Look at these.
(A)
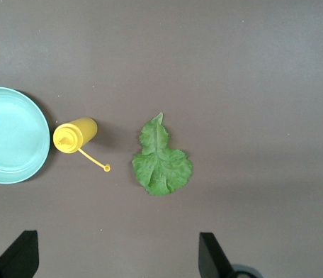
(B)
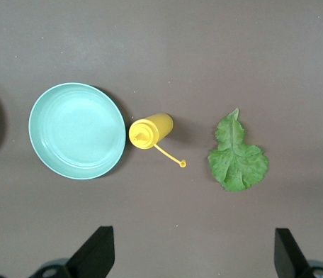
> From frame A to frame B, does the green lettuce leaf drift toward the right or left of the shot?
Right
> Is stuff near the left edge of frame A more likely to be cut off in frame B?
No
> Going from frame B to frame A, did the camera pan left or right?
Right
